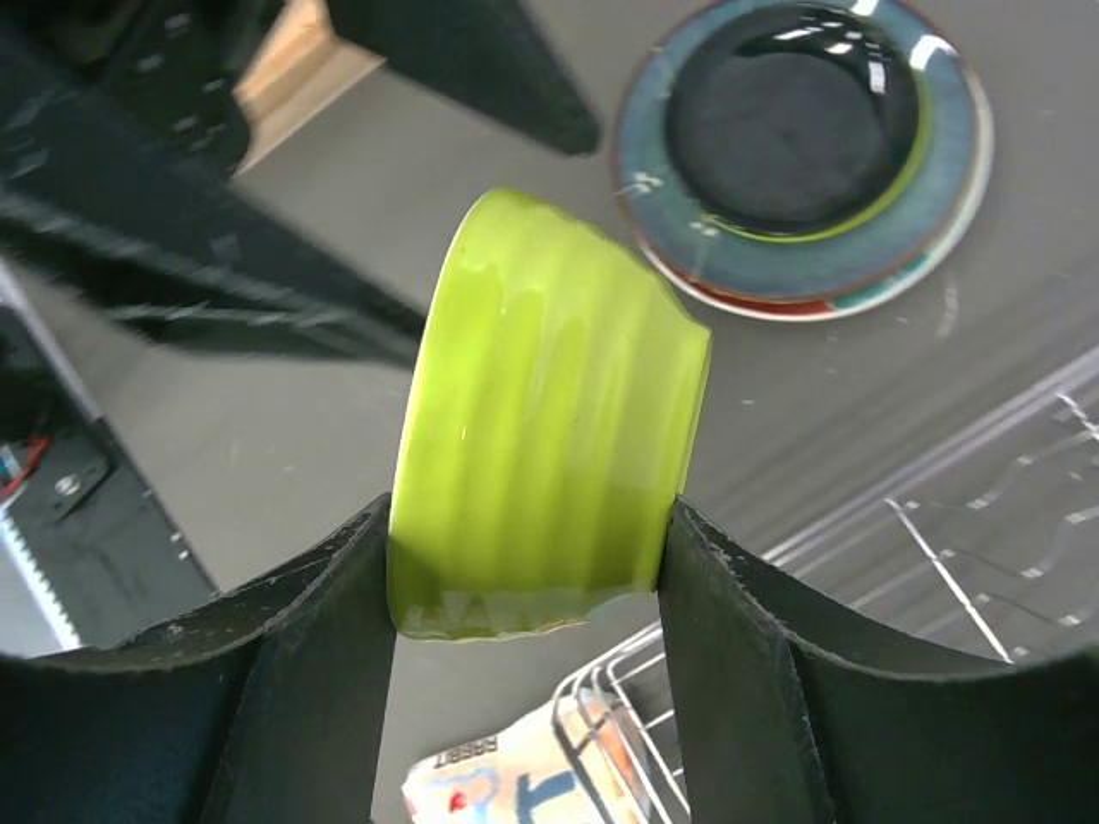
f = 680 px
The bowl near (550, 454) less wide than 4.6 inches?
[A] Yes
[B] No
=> A
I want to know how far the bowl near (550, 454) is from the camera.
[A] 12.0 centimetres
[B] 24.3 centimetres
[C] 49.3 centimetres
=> A
